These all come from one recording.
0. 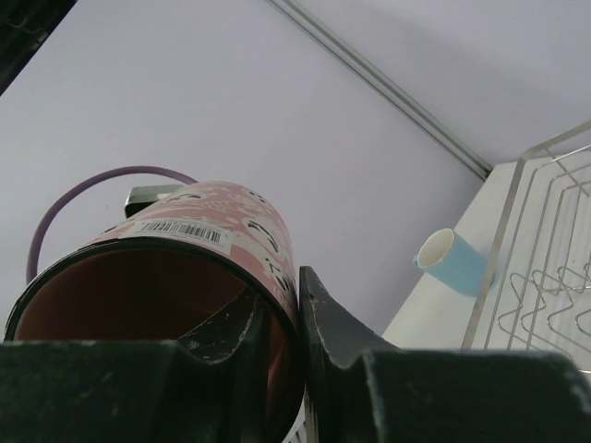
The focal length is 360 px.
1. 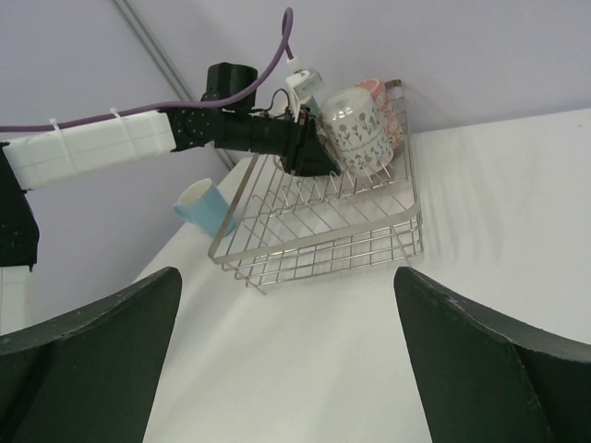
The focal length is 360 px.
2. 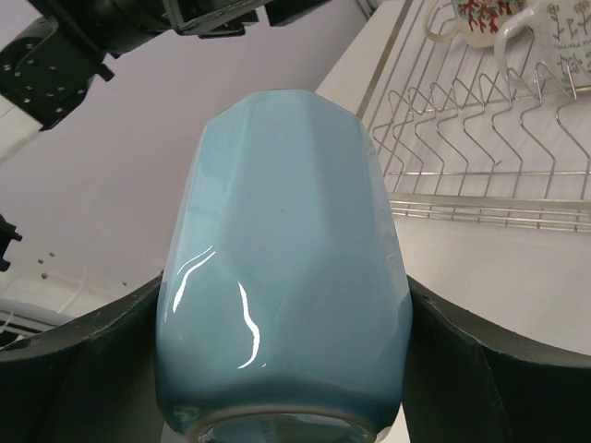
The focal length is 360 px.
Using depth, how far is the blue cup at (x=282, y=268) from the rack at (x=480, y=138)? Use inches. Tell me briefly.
About 18.8 inches apart.
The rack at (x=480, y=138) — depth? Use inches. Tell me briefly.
18.7 inches from the camera.
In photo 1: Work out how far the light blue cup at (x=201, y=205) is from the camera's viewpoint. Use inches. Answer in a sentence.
I'd say 28.4 inches.
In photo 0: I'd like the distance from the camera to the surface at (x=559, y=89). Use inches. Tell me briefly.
Estimated at 21.8 inches.
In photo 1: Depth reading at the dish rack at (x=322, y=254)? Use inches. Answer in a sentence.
It's roughly 23.1 inches from the lens.
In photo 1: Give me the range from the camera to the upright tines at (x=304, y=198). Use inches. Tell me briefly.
About 28.6 inches from the camera.
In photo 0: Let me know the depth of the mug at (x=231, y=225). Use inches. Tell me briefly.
Looks like 4.7 inches.
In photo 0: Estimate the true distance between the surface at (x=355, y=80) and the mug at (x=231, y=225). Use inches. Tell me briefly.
31.3 inches or so.
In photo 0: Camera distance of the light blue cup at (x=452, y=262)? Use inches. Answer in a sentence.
The camera is 23.2 inches from the light blue cup at (x=452, y=262).
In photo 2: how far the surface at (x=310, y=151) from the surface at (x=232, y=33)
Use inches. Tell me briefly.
Close to 7.0 inches.
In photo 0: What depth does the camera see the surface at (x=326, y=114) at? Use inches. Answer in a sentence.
I'd say 32.3 inches.
